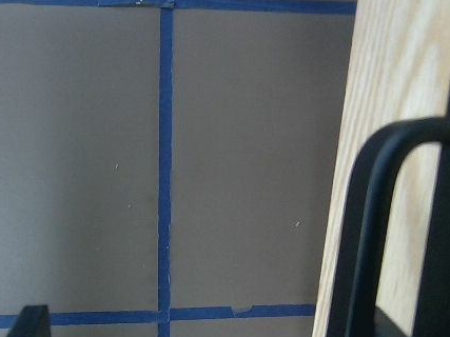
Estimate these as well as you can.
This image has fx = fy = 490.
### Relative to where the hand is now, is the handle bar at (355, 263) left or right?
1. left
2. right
2. right

